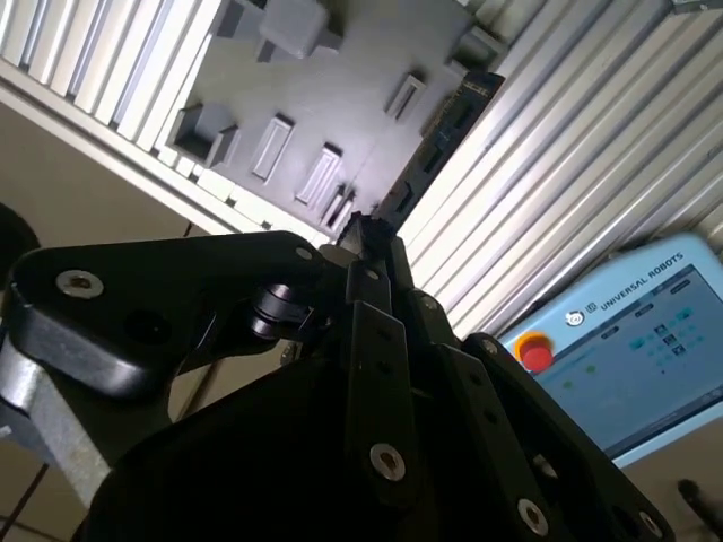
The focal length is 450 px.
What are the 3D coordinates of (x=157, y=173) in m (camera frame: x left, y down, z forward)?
(0.187, -0.089, 0.409)

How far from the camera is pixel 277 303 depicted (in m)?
0.105

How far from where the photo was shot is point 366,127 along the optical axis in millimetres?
375

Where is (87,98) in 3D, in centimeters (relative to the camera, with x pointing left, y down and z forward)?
(23.6, -14.9, 38.3)

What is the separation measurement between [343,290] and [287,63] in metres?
0.300

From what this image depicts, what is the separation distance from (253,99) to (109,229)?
3.625 ft

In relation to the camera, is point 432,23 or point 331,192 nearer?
point 432,23

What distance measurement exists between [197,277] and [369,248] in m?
0.065

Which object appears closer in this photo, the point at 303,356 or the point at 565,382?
the point at 303,356

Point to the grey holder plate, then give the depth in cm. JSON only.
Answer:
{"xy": [340, 102], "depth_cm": 36.7}

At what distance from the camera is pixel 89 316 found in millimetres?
67

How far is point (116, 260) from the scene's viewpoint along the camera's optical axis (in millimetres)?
79

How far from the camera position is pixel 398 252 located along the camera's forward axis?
14.6 cm

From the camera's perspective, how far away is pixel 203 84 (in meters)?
0.366

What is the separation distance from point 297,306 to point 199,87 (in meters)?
0.328

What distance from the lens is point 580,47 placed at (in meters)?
0.346

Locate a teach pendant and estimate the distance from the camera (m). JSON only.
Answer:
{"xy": [633, 340], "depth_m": 0.424}

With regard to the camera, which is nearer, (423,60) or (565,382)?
(423,60)

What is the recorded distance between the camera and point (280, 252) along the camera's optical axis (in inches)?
4.21
